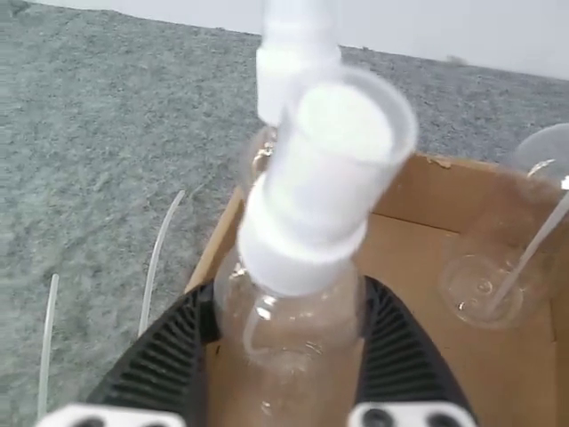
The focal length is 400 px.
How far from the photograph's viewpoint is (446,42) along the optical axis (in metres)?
0.41

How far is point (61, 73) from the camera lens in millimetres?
385

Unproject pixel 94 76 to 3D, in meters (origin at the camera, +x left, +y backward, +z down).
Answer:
(0.188, -0.383, -0.131)

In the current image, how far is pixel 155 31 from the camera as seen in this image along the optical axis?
429 mm

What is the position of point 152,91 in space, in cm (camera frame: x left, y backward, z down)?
(12.8, -36.8, -11.3)

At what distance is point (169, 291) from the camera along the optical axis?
0.819 ft

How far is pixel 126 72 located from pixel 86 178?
0.13m

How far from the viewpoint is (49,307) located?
0.788 feet

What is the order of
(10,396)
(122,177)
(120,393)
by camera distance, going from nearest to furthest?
(120,393) → (10,396) → (122,177)

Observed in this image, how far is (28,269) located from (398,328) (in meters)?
0.25

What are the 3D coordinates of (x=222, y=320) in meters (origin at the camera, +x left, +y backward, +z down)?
(0.020, -0.113, 0.030)

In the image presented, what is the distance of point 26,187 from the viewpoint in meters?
0.30

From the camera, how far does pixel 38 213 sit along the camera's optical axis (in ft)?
0.94

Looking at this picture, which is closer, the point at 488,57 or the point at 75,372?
the point at 75,372

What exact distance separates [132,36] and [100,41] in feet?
0.10

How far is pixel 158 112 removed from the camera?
1.156 ft

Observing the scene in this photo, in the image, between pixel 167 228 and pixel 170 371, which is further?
pixel 167 228

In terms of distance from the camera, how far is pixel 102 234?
276 millimetres

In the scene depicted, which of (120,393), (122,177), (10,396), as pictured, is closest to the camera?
(120,393)

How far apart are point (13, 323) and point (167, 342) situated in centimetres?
19.8

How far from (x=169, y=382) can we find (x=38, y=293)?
0.686ft

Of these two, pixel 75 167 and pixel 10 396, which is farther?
pixel 75 167

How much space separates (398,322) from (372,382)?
0.079 feet
